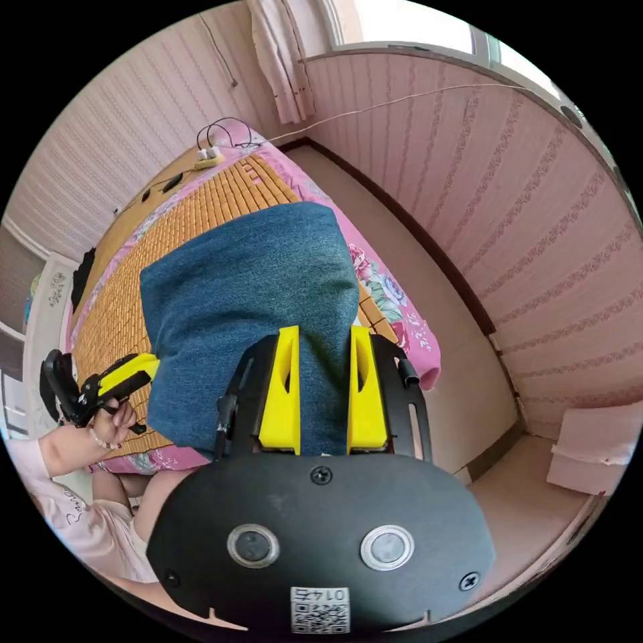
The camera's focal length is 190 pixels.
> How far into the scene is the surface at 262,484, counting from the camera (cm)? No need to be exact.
4 cm or so.
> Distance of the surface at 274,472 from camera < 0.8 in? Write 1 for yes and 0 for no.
0
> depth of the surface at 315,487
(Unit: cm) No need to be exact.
Approximately 4 cm.
